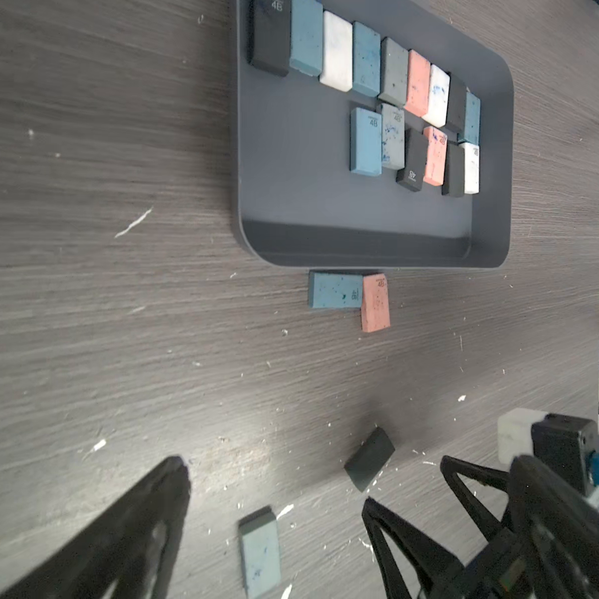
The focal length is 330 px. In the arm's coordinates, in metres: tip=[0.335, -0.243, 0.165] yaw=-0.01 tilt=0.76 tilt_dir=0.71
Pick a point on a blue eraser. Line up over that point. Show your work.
Blue eraser: pixel (308, 32)
Spot straight below the gripper: (209, 372)
Offset right in the picture ≈ 0.060 m
Offset up in the picture ≈ 0.217 m
Picture right, in the arm's axes = (cos(yaw), sin(yaw)) = (cos(-0.01), sin(-0.01)) = (1.000, -0.010)
Picture up, in the arm's axes = (-sin(yaw), cos(yaw)) = (0.010, 1.000)
Move = offset right × picture right + offset up × picture up = 0.060 × (1.000, -0.010) + 0.217 × (0.010, 1.000) = (0.062, 0.216) m
Goal = tip + move = (0.335, -0.243) + (0.062, 0.216) = (0.397, -0.027) m
Distance to move = √(0.062² + 0.216²) = 0.225 m
Lined up already (within 0.02 m)? 0.225 ≥ 0.02, so no
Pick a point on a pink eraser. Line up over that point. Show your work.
Pink eraser: pixel (418, 73)
Spot straight below the gripper: (209, 372)
Offset right in the picture ≈ 0.169 m
Offset up in the picture ≈ 0.227 m
Picture right, in the arm's axes = (cos(yaw), sin(yaw)) = (cos(-0.01), sin(-0.01)) = (1.000, -0.010)
Picture up, in the arm's axes = (-sin(yaw), cos(yaw)) = (0.010, 1.000)
Move = offset right × picture right + offset up × picture up = 0.169 × (1.000, -0.010) + 0.227 × (0.010, 1.000) = (0.171, 0.225) m
Goal = tip + move = (0.335, -0.243) + (0.171, 0.225) = (0.506, -0.018) m
Distance to move = √(0.171² + 0.225²) = 0.283 m
Lined up already (within 0.02 m)? 0.283 ≥ 0.02, so no
